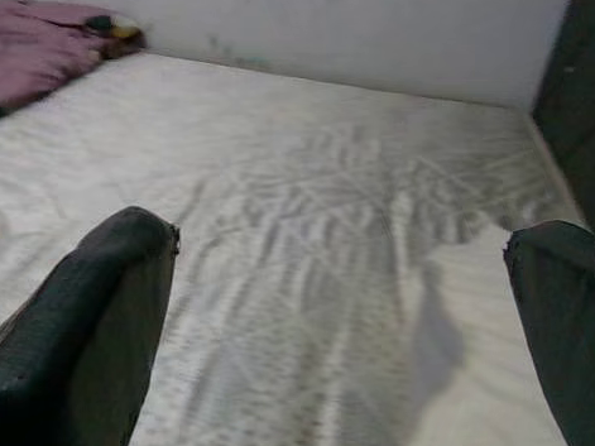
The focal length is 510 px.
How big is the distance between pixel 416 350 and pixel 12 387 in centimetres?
50.4

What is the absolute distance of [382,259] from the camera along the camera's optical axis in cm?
74.8

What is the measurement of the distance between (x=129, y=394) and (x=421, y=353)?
1.524 ft

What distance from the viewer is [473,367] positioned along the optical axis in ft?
1.403

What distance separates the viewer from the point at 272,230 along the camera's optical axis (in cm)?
78.1

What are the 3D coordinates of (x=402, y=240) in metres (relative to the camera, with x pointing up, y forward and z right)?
(-0.027, 0.791, 0.163)

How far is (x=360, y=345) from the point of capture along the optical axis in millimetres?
608

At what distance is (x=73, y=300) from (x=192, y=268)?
0.639m

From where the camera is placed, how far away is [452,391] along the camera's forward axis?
42.3cm

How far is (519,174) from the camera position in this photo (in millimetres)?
992

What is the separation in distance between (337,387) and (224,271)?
228mm

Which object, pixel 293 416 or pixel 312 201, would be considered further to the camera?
pixel 312 201

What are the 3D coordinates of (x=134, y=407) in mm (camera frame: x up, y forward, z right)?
(-29, 82, -26)

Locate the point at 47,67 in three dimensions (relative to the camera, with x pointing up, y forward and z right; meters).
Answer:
(0.357, 1.168, -0.573)

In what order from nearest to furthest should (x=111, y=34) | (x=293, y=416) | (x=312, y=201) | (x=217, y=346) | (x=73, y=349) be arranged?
(x=73, y=349)
(x=293, y=416)
(x=217, y=346)
(x=312, y=201)
(x=111, y=34)

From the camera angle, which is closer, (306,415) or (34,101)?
(306,415)

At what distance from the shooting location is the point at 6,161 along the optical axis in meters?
0.885

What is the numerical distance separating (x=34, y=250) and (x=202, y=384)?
1.075 feet

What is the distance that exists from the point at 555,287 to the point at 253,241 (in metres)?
0.677

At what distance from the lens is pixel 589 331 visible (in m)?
0.074

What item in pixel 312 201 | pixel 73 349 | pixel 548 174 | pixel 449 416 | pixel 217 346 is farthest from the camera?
pixel 548 174

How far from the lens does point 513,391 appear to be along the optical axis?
392 mm

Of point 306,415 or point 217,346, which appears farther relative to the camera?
point 217,346
